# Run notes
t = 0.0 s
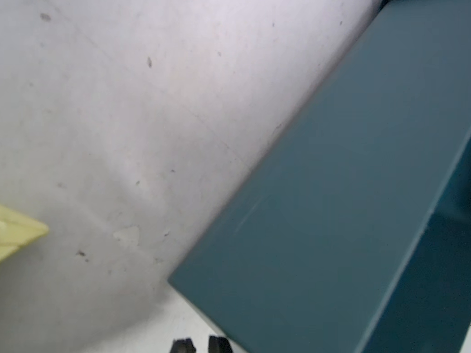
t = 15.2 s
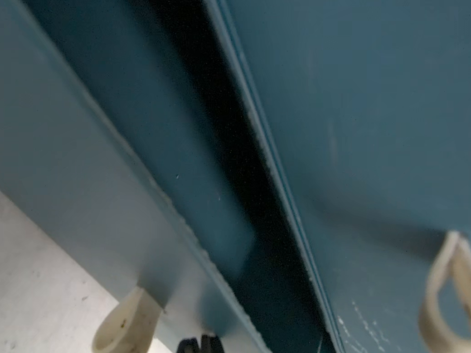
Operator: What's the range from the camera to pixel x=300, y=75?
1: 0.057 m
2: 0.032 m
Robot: 1
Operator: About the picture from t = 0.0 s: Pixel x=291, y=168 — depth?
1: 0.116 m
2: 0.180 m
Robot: 1
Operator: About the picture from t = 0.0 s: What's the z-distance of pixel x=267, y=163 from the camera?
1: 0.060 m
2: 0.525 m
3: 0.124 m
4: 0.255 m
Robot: 3
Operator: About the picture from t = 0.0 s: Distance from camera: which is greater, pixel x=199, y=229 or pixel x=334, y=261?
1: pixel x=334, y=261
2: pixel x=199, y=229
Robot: 2
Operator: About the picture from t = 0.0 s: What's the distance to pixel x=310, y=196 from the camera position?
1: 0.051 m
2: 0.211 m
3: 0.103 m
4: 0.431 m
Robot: 3
